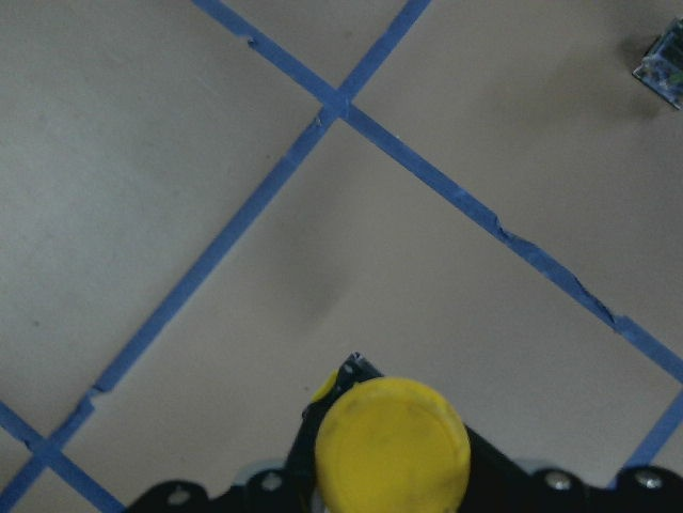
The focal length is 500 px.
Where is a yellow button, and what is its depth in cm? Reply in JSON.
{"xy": [392, 444], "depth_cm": 11.9}
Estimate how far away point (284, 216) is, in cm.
26.4
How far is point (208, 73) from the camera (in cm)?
26.9
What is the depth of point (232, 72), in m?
0.269
